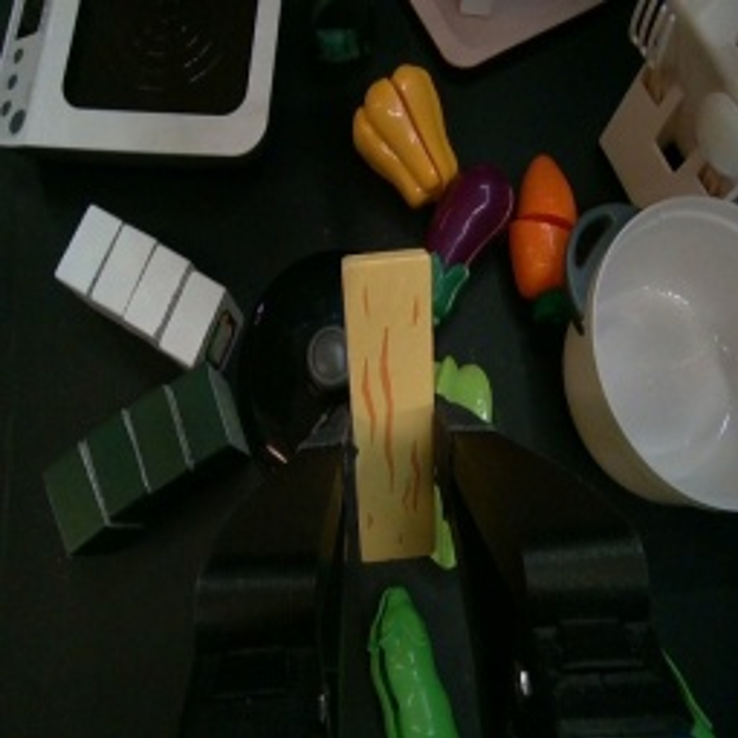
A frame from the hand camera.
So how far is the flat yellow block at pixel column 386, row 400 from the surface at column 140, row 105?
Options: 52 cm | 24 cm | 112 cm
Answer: 24 cm
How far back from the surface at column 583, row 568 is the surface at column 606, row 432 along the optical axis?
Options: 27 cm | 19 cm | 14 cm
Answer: 14 cm
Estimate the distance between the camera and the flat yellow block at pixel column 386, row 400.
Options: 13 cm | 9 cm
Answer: 13 cm
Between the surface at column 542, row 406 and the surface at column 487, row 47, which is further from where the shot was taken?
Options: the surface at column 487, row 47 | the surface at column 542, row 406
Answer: the surface at column 487, row 47
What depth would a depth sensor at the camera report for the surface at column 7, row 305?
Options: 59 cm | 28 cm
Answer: 28 cm
